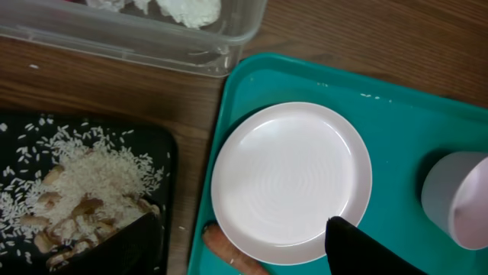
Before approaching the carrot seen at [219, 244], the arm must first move 3 cm left and 15 cm down.
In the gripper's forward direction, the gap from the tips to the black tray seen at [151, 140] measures 16 cm.
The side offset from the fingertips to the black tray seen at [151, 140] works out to 10 cm left.
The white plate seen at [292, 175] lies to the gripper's right.
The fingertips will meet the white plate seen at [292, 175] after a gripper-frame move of 6 cm right, 10 cm down and 17 cm forward.
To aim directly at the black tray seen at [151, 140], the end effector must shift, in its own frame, down.
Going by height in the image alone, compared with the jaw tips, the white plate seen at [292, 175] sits higher.
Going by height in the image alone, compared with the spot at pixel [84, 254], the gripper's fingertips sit higher.
